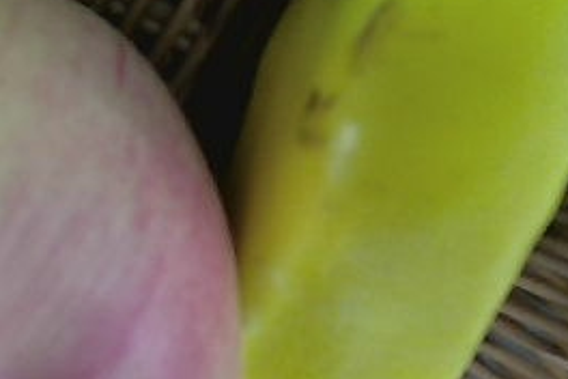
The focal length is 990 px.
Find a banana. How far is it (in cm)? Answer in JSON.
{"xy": [422, 113], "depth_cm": 10.5}
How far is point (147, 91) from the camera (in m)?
0.11
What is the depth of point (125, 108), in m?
0.10
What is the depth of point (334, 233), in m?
0.11
